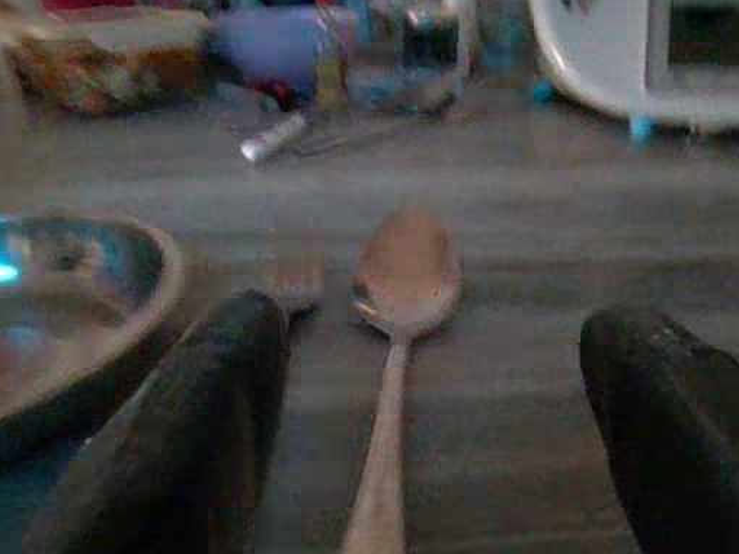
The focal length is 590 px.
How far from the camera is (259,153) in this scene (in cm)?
39.7

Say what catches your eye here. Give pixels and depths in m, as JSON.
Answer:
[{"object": "fork", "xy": [293, 284], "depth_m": 0.234}, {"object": "spoon", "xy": [390, 370], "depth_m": 0.183}]

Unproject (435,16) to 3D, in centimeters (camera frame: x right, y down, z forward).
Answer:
(5.8, -22.9, 52.0)

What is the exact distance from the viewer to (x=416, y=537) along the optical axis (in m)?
0.134

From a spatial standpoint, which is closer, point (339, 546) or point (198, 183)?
point (339, 546)

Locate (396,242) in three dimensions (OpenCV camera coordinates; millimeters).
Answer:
(11, -14, 246)

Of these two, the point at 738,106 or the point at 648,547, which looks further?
the point at 738,106

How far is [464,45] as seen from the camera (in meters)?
0.548

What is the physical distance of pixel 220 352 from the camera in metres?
0.076

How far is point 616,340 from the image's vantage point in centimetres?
8.4

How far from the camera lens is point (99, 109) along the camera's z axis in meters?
0.496

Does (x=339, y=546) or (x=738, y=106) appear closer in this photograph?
(x=339, y=546)

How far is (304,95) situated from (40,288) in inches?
13.60

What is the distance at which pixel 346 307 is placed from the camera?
222 mm

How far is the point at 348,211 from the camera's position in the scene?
30.5cm

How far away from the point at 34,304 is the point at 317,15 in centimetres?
37.2

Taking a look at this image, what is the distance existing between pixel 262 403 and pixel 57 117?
1.633ft

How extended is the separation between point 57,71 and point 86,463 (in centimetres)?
49.5
